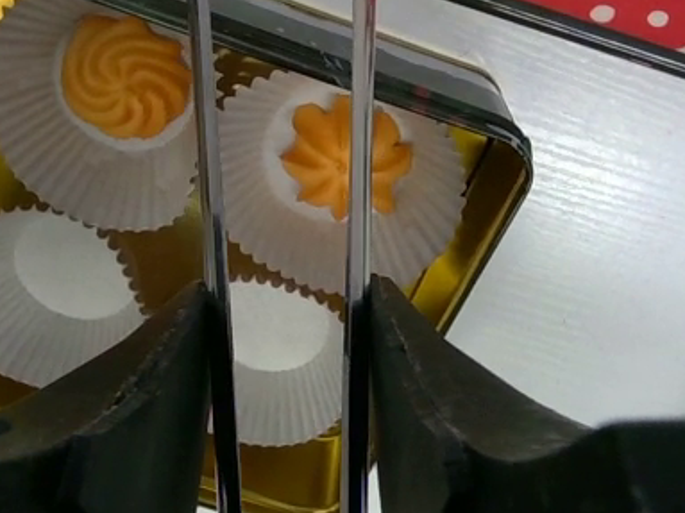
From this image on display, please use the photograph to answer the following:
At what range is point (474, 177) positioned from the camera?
208mm

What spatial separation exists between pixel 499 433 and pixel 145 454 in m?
0.043

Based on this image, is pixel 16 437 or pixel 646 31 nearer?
pixel 16 437

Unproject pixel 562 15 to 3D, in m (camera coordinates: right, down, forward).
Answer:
(0.064, -0.070, 0.203)

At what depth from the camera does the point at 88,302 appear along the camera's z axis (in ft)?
0.901

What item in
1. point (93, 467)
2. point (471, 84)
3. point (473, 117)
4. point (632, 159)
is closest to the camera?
point (93, 467)

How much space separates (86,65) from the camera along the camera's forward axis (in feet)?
0.701

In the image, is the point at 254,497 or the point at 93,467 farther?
the point at 254,497

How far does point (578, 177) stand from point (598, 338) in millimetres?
71

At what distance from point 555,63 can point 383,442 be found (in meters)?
0.154

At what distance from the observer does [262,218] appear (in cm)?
23.4

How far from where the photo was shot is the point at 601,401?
295 mm

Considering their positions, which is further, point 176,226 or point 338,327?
point 338,327

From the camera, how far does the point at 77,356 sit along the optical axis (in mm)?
268

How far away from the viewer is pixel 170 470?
10.1 centimetres

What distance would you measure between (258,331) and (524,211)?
0.356ft

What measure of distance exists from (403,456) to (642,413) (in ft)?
0.786

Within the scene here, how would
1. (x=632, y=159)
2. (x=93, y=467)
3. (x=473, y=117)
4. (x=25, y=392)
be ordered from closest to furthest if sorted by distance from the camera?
(x=93, y=467) → (x=473, y=117) → (x=632, y=159) → (x=25, y=392)

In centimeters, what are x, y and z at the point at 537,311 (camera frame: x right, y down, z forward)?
(7.4, 2.1, 27.4)

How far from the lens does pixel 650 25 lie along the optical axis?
20.5 centimetres

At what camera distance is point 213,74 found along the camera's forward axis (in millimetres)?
199

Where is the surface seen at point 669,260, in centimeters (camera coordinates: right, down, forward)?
(11.8, 0.1, 25.9)

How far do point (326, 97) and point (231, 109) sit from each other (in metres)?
0.034
